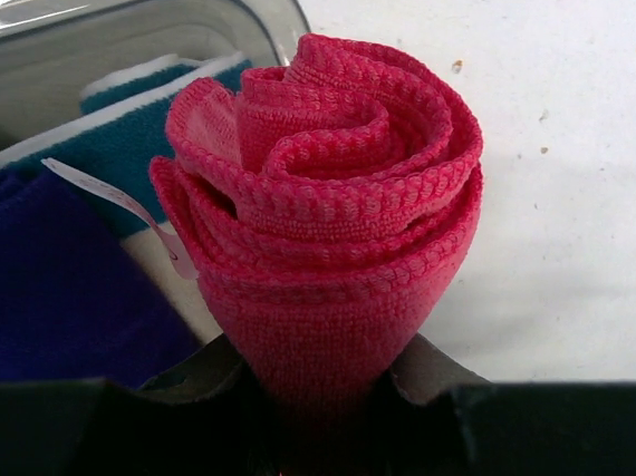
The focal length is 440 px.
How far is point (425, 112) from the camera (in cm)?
8.7
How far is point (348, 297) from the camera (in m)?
0.068
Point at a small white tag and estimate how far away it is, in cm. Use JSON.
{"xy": [125, 202], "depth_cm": 21.2}
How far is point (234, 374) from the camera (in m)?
0.074
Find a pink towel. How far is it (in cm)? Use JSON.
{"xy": [318, 191], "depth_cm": 6.3}
